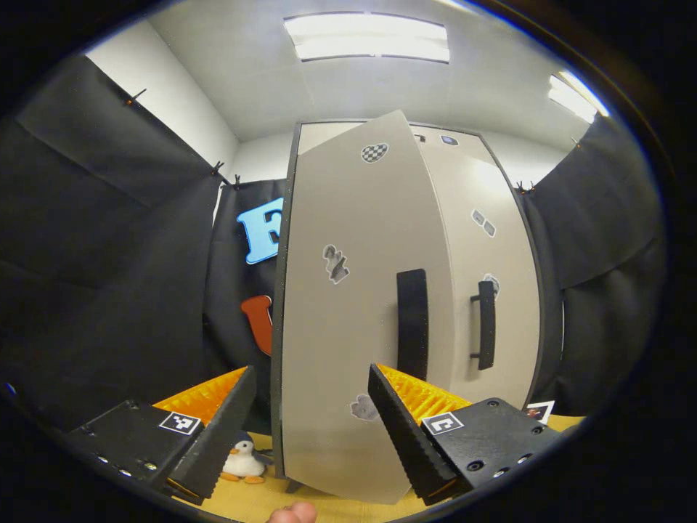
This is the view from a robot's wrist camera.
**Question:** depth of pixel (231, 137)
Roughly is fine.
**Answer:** Its depth is about 173 cm.

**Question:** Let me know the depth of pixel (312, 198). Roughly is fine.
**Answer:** Looks like 37 cm.

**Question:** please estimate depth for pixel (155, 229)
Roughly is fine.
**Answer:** Close to 61 cm.

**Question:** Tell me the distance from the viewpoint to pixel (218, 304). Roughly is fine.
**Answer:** 90 cm, roughly.

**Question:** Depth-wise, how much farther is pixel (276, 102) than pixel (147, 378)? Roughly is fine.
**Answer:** by 98 cm

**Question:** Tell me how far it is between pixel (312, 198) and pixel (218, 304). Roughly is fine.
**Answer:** 80 cm or so.

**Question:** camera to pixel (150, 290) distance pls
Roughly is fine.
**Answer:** Somewhere near 57 cm.

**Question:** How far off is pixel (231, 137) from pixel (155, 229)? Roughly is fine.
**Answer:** Just about 170 cm.

